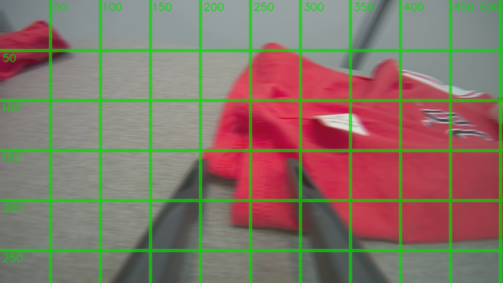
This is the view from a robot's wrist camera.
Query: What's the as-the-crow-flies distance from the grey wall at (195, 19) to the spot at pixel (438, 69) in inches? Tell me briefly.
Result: Best guess: 29.0 in.
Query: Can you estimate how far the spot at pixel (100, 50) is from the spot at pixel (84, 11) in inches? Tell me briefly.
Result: roughly 16.4 in
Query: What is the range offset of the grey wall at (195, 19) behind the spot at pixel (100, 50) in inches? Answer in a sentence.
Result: It's 10.1 in farther away.
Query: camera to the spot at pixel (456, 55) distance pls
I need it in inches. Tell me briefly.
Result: 20.9 in, roughly.
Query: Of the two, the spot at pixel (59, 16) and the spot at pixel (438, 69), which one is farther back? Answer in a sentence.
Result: The more distant is the spot at pixel (438, 69).
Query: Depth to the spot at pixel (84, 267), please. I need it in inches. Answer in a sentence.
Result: It's about 3.2 in away.
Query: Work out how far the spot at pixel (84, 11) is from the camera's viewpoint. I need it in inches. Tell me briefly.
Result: Roughly 18.5 in.
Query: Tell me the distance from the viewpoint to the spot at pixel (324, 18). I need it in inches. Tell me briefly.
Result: Close to 19.1 in.
